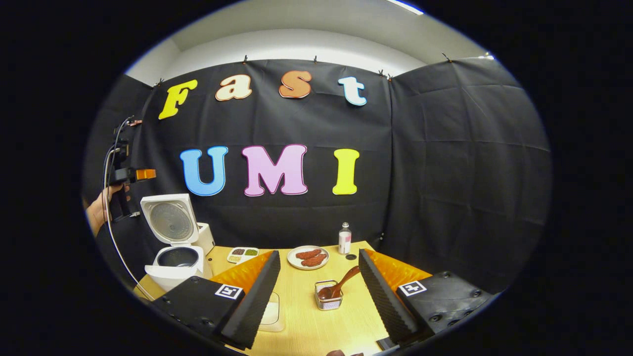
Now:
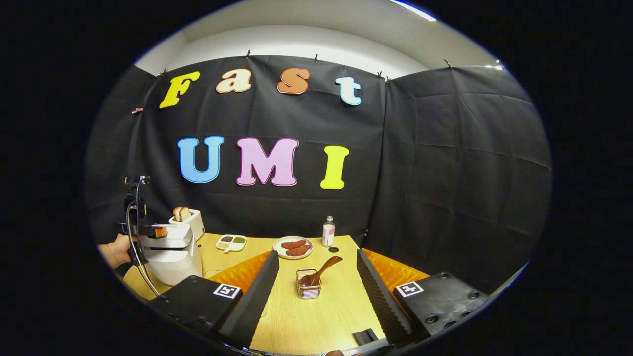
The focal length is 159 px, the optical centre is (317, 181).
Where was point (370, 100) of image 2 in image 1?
[375, 99]
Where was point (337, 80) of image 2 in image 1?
[340, 81]
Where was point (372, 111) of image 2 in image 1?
[378, 110]
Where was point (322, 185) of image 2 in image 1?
[334, 190]
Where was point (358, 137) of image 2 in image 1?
[367, 138]
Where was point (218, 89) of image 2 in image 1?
[218, 96]
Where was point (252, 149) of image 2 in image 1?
[259, 157]
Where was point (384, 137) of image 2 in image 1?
[393, 136]
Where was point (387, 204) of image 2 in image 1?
[402, 206]
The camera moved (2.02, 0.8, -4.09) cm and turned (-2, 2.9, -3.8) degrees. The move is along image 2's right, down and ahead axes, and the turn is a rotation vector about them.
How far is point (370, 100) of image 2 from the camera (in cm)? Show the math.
Match in image 1: (375, 99)
Lens distortion: too large to triangulate
Depth by eye ≈ 101.4 cm
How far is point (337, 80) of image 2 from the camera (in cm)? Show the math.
Match in image 1: (340, 81)
Lens distortion: too large to triangulate
Depth by eye ≈ 92.3 cm
